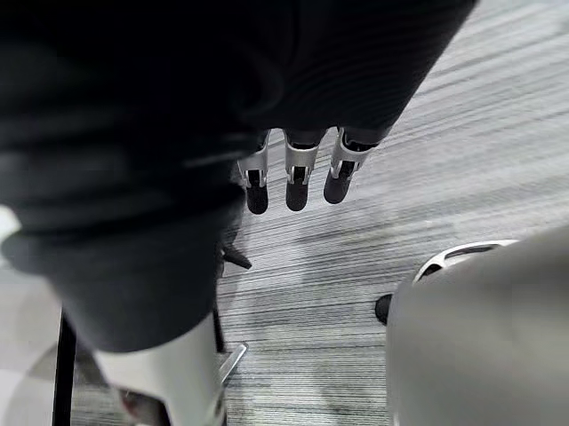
Measured in 3D, the distance from pixel <108, 294> to pixel <494, 205> is 61.7cm.
Pixel <325, 103> appears at a camera distance of 5.7cm.
Looking at pixel <461, 184> and pixel <108, 294>, the camera sits closer to pixel <108, 294>.
